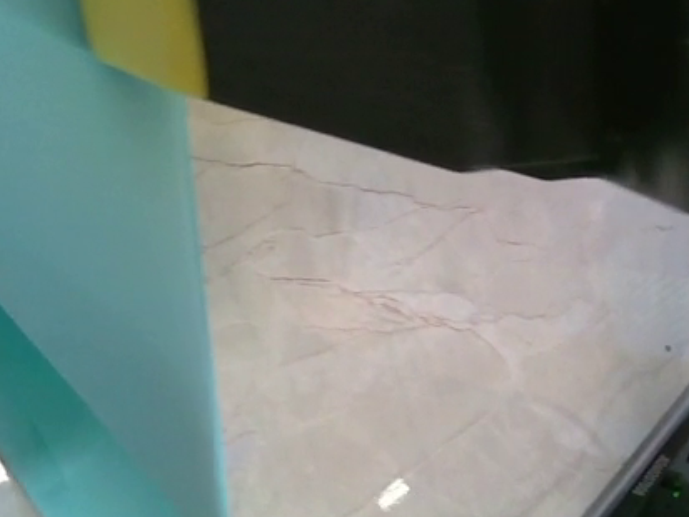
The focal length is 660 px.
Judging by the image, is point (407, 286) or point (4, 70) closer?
point (4, 70)

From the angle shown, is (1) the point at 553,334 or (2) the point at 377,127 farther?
(1) the point at 553,334

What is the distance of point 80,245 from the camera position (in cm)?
11.2

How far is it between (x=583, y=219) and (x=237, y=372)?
0.168m

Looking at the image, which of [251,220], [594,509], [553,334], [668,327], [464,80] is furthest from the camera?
[668,327]

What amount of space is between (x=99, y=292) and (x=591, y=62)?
0.086 meters

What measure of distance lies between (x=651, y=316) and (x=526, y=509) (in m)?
0.137

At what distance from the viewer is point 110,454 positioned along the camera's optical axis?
0.119 metres

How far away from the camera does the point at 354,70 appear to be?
0.247 feet

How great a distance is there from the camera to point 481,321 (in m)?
0.207

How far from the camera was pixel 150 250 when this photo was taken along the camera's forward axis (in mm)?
121

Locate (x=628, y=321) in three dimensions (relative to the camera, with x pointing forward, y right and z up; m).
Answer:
(0.305, 0.136, -0.030)

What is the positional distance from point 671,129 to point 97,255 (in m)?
0.091

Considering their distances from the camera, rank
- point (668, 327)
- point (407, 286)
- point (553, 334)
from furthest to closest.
1. point (668, 327)
2. point (553, 334)
3. point (407, 286)

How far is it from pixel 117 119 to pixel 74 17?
0.016m

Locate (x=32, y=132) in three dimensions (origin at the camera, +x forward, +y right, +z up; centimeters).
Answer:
(10.5, -4.8, 1.9)

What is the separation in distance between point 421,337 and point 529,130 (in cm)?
11.4

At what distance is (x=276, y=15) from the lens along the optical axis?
0.076m

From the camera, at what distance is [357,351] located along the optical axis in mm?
165

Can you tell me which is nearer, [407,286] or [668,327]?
[407,286]

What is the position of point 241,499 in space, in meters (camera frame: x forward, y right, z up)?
(0.142, -0.023, -0.053)

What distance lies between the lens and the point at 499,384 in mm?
221

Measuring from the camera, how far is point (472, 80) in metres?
0.072
